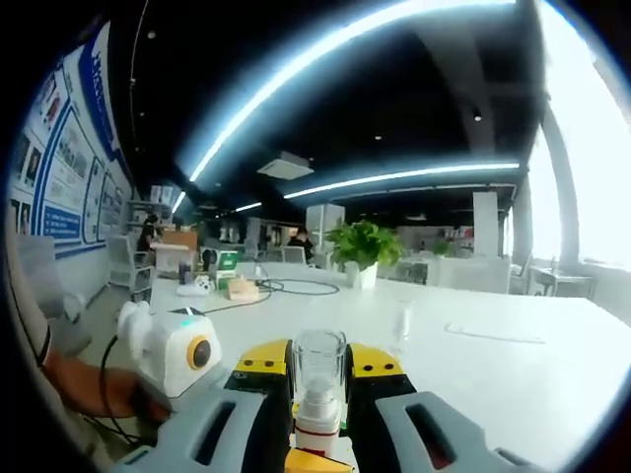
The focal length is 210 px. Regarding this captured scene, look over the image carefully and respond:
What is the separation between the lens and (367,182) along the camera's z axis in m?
4.382

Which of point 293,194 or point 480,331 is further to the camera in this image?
point 293,194

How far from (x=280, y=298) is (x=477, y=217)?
4845mm

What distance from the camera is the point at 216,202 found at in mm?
5472

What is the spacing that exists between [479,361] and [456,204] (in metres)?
5.232

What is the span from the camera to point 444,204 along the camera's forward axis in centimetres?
454.2

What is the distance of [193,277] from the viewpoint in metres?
0.717

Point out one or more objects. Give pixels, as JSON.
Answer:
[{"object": "clear cover", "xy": [319, 363]}]

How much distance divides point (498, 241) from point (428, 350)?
15.813 ft

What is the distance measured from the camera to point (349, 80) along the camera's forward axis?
1705 millimetres

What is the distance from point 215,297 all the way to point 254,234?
4.925 metres

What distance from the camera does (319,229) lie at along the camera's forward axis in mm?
5346

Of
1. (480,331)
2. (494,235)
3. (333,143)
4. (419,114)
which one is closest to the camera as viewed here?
(480,331)

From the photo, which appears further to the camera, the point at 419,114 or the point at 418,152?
the point at 418,152

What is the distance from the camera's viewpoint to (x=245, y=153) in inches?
133.36

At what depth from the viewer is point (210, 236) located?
519.6 centimetres

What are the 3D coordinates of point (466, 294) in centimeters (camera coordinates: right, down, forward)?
(68.4, 24.5, 81.1)

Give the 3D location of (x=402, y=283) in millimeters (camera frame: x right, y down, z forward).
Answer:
(455, 233, 1133)
